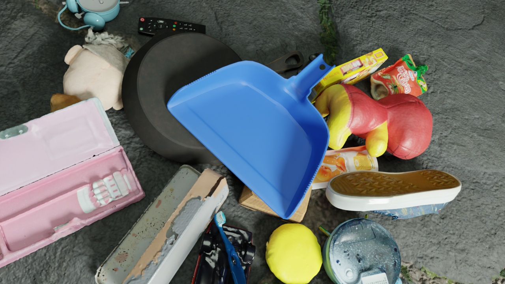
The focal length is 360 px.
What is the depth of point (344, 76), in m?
0.671
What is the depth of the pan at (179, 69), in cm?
62.3
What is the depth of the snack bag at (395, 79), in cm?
73.5
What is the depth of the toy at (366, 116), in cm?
63.4
